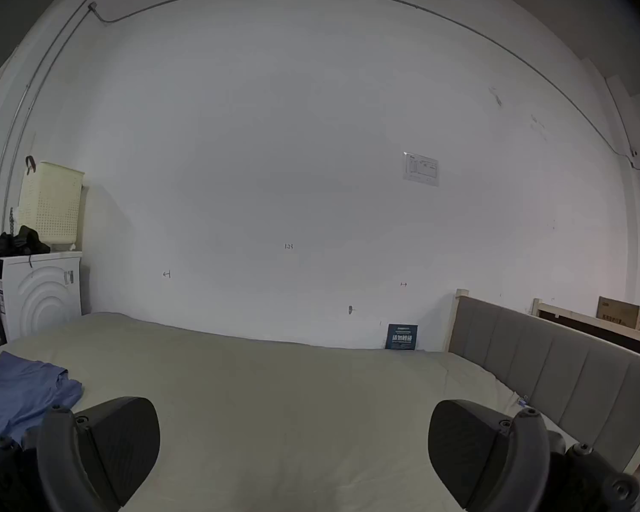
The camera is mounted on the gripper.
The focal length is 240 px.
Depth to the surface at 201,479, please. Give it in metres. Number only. 0.274
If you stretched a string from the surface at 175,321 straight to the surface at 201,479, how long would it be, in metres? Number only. 1.020
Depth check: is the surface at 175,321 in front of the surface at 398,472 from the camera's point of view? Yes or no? No.
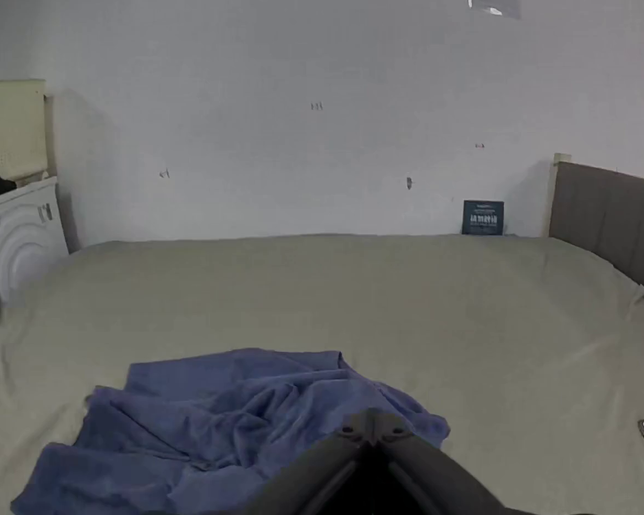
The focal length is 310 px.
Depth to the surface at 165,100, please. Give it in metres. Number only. 1.089
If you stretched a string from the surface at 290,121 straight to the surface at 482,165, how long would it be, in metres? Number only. 0.743
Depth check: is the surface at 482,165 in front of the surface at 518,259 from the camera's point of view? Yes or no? No.
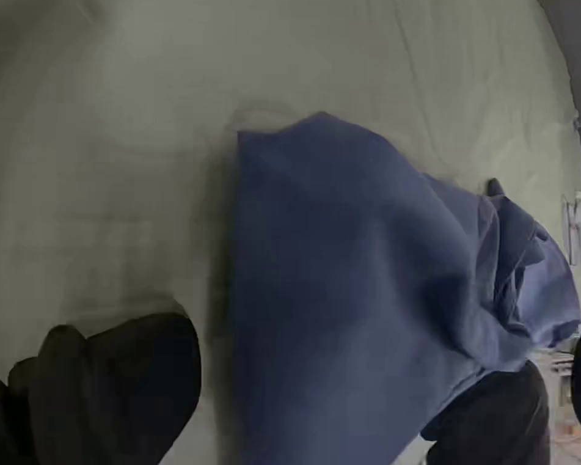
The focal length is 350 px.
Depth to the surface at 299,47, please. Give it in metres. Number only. 0.135
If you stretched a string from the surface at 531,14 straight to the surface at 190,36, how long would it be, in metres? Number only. 1.010
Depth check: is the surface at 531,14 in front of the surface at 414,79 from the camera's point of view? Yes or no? No.
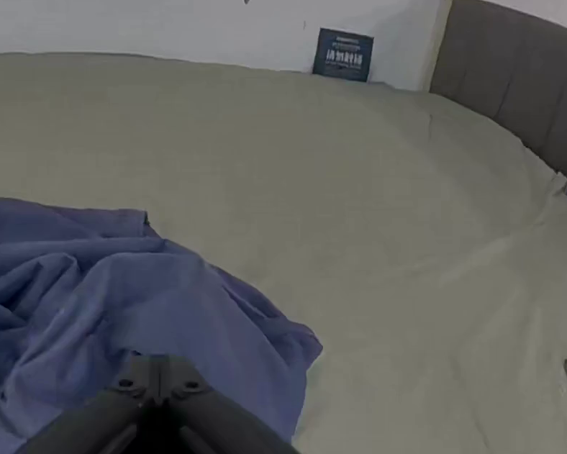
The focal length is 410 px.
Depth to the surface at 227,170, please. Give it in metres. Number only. 0.511
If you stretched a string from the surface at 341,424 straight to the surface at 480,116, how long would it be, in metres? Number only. 0.888
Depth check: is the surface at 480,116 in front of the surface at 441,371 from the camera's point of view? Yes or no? No.
